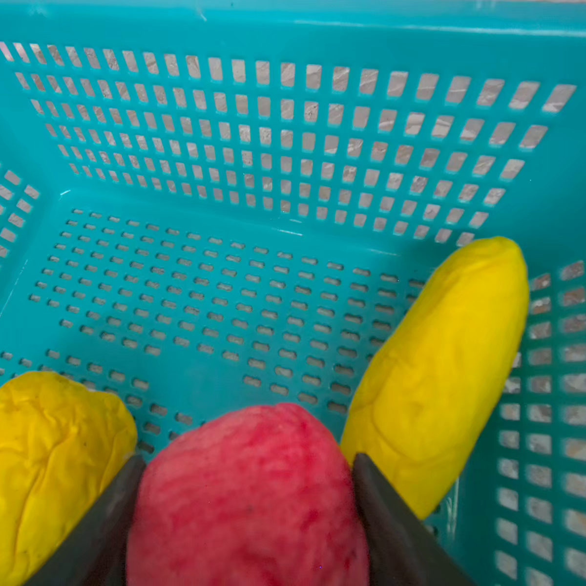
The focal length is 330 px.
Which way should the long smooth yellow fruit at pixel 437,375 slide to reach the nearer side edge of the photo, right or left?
right
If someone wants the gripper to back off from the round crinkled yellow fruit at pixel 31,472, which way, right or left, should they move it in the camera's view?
right
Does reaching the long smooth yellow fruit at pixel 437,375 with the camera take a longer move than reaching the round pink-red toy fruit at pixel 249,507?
yes
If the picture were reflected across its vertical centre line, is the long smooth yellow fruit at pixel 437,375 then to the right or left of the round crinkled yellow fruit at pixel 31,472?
left
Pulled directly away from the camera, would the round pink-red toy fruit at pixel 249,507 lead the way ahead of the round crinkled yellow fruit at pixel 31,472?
no
